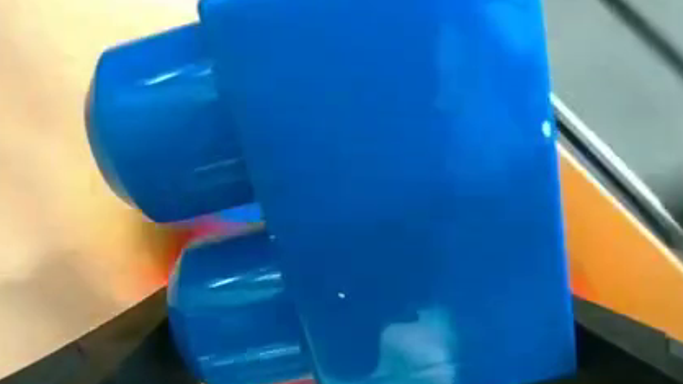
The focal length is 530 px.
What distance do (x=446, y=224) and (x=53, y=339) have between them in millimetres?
237

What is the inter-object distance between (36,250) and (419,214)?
24.5 cm

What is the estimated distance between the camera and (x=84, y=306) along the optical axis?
249 mm

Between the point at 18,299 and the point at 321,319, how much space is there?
23.0 cm

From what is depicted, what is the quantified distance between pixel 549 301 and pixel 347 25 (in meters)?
0.045

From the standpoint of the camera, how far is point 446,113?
0.065m

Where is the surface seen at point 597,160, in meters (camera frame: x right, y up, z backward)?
(0.159, 0.019, -0.342)

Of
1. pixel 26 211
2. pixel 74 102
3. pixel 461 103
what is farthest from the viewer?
pixel 74 102

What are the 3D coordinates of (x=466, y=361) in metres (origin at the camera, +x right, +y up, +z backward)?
(0.017, -0.024, -0.074)

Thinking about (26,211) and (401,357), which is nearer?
(401,357)

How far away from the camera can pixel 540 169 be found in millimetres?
67

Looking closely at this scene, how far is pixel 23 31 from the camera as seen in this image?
11.21 inches

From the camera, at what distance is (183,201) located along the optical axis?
2.96 inches

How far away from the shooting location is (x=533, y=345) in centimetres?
7.4

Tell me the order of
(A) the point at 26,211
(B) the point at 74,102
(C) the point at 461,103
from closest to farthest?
1. (C) the point at 461,103
2. (A) the point at 26,211
3. (B) the point at 74,102

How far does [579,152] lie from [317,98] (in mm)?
315

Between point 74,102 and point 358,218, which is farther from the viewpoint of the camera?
point 74,102

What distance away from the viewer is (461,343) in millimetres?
74

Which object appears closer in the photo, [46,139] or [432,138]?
[432,138]

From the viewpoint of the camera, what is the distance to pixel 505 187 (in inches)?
2.67

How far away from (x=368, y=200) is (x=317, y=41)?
0.067 feet

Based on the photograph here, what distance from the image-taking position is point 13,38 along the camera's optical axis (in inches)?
11.11

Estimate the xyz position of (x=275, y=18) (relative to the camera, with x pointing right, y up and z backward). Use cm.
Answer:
(-0.8, 2.0, -6.2)
